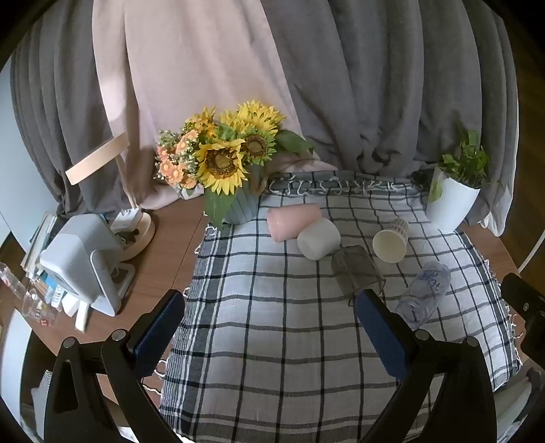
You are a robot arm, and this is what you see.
the white cylindrical cup at (318, 239) broader than 39 mm Yes
Estimate how far from the lens the pink cup at (288, 220) is. Use mm. No need to be exact. Just the number. 412
